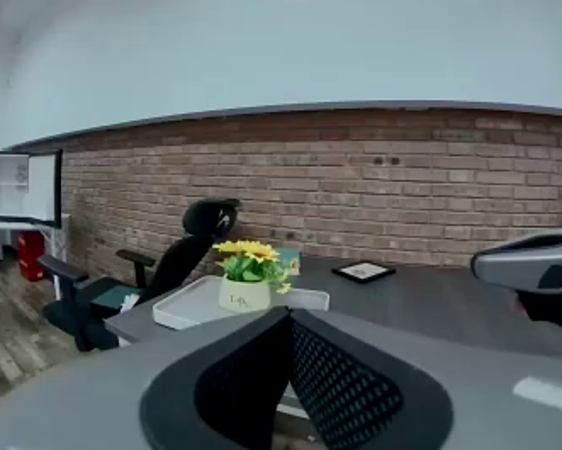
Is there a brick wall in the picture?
Yes, a brick wall runs across the background.
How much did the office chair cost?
Can't tell from the photo.
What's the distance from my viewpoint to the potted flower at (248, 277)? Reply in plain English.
The camera is separated from the potted flower at (248, 277) by 0.592 m.
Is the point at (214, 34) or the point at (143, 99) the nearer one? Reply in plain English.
Weighing the point at (214, 34) against the point at (143, 99) for camera distance, the nearer is the point at (214, 34).
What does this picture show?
A dark desk by a brick wall holds a pot of yellow flowers in a pale tray and a framed item lying flat, with a black office chair to the left.
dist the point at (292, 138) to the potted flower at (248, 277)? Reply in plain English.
Between the point at (292, 138) and the potted flower at (248, 277), the distance is 0.759 m.
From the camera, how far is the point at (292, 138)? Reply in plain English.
From where the picture was taken, the point at (292, 138) is about 1.130 m away.
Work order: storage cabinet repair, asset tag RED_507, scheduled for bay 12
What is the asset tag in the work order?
RED_507
